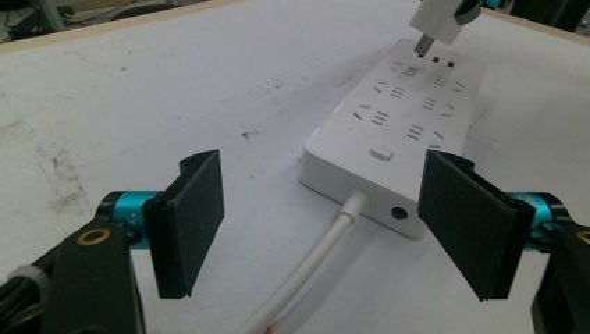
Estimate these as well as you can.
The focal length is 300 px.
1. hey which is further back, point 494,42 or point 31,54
point 494,42
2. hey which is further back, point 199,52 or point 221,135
point 199,52
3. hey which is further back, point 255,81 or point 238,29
point 238,29
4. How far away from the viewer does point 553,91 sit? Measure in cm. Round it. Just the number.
32
